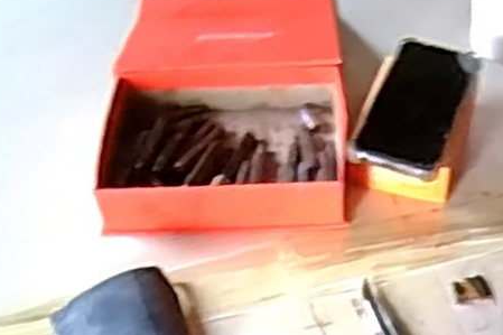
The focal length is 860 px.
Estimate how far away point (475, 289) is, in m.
0.665
